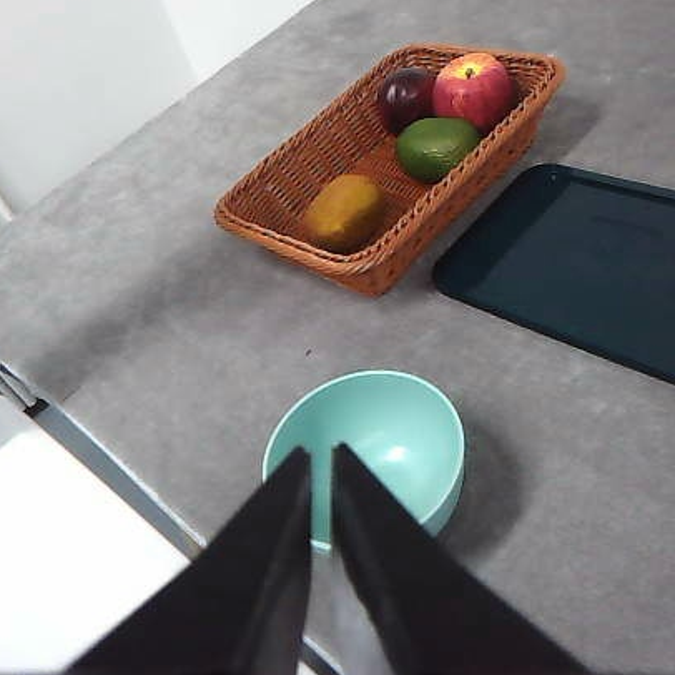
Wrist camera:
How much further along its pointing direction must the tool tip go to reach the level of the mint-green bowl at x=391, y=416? 0.312 m along the approach axis.
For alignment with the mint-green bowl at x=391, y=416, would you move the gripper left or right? Going by the photo, right.
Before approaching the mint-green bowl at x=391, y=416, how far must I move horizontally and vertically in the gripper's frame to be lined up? Move the gripper 0.047 m right and 0.176 m down.
